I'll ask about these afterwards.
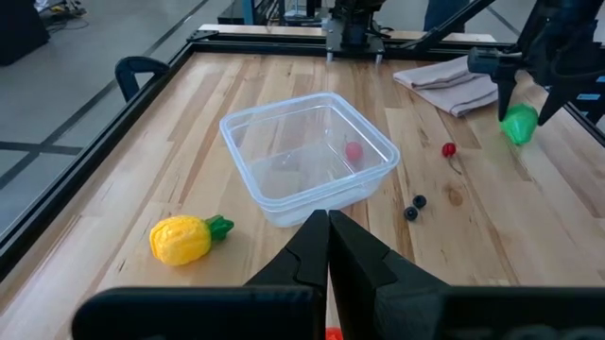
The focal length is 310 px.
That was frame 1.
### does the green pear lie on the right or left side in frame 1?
Right.

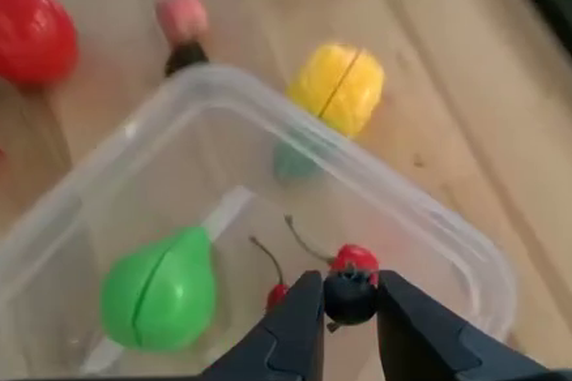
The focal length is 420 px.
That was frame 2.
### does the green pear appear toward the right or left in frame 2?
Left.

